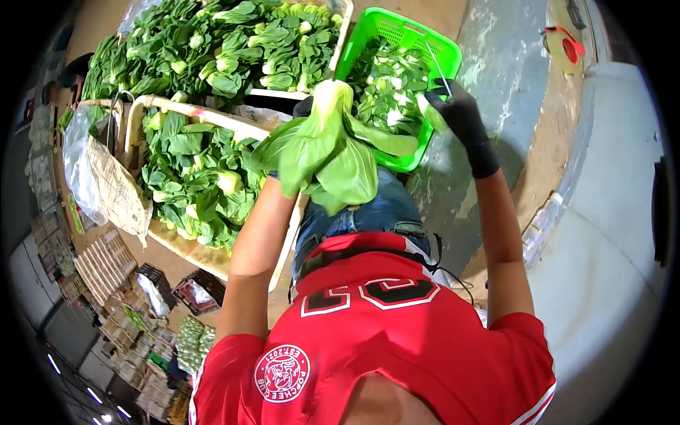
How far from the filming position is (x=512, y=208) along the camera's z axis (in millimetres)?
254

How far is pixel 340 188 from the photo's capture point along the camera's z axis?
247mm

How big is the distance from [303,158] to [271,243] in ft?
0.460

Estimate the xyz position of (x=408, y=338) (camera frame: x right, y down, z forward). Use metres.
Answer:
(0.061, 0.110, 0.160)

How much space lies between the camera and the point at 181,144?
1.459ft

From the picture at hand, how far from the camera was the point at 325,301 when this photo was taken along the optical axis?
8.02 inches

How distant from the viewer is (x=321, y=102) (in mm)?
239

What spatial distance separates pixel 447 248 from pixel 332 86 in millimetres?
586

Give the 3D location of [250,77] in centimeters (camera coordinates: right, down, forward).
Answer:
(-35.3, -54.9, 71.2)

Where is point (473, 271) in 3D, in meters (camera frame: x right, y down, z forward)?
(0.378, 0.165, 0.505)

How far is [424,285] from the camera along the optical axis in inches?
8.22

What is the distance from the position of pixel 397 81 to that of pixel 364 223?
2.905 ft

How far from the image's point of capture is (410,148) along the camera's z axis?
251 mm

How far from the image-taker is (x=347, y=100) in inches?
9.65

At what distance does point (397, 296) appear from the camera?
0.198 metres
